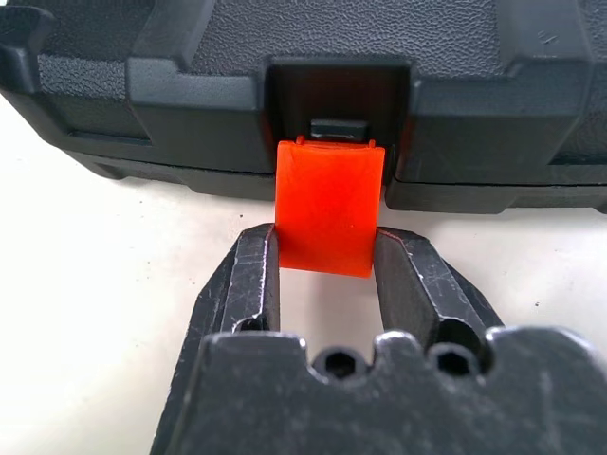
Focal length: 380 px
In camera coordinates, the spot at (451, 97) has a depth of 0.08 m.
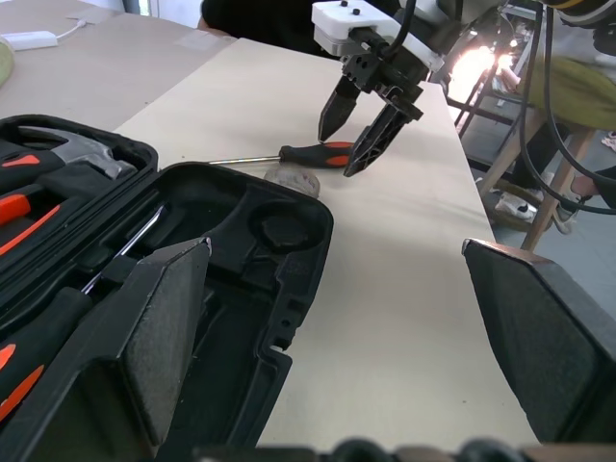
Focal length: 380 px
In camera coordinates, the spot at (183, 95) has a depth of 0.44 m.
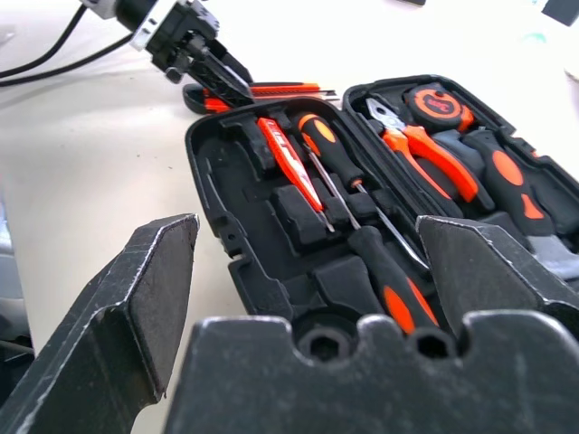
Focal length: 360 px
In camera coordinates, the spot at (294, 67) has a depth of 0.38 m.
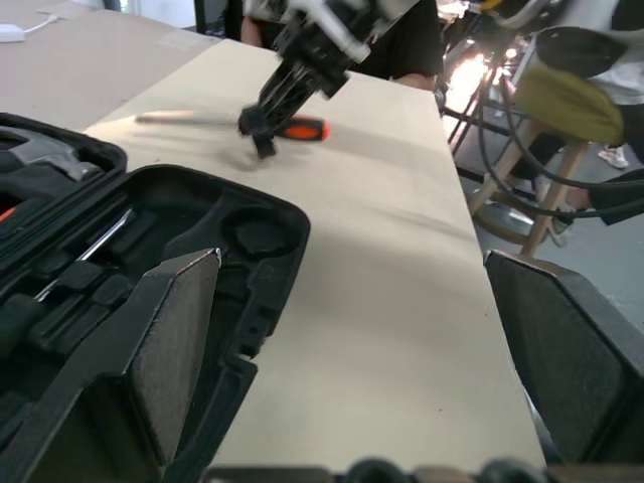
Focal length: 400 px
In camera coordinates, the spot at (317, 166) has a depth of 0.39 m.
